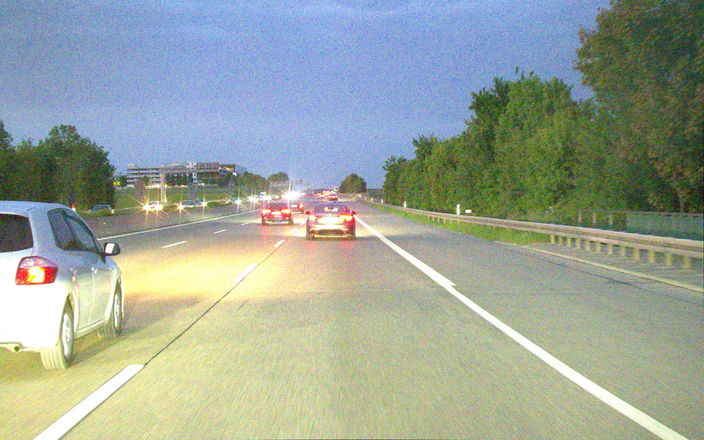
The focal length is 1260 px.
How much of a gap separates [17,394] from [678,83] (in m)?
36.7

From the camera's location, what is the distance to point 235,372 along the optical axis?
1115cm

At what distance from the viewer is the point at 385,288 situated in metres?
21.3

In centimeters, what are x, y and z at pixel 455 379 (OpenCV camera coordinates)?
(91, 139, 1069)

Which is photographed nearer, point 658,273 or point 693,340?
point 693,340

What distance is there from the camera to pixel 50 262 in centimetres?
1053

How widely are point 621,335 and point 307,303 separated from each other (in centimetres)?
562

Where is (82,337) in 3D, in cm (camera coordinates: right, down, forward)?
(-245, 111, 1151)

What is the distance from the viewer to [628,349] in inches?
505

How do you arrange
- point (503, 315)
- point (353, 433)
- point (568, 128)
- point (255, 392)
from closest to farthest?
point (353, 433) < point (255, 392) < point (503, 315) < point (568, 128)

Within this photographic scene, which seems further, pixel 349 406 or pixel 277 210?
pixel 277 210

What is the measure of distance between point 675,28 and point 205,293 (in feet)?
79.2

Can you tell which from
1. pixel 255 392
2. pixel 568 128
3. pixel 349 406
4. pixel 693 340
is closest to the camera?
pixel 349 406

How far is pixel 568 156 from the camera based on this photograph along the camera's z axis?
5599cm

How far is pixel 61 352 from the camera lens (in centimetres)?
1080

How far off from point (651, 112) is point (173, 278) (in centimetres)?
2006

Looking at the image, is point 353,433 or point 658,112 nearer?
point 353,433

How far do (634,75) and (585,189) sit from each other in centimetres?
1557

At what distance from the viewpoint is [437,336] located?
46.1 feet

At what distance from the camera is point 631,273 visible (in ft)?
82.4

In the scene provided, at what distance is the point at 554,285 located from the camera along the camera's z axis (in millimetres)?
22204

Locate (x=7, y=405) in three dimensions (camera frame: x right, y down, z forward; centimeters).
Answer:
(-253, 139, 926)

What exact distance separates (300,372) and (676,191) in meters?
33.2
